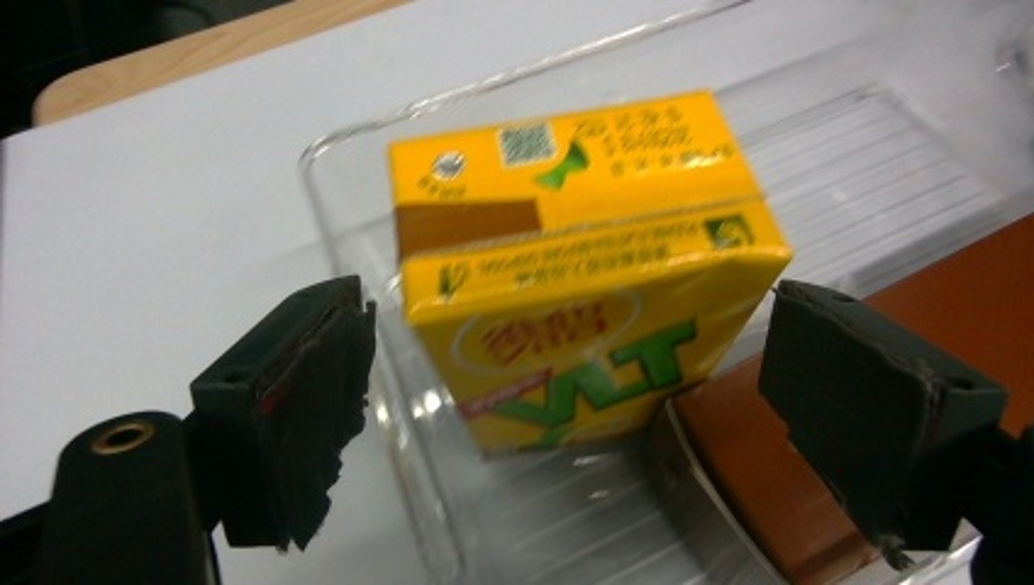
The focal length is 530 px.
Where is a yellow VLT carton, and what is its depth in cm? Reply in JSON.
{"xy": [593, 249], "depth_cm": 8.5}
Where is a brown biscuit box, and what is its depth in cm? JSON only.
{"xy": [720, 447], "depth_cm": 12.0}
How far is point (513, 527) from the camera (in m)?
0.172
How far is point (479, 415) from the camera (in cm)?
13.1
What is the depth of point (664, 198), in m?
0.088
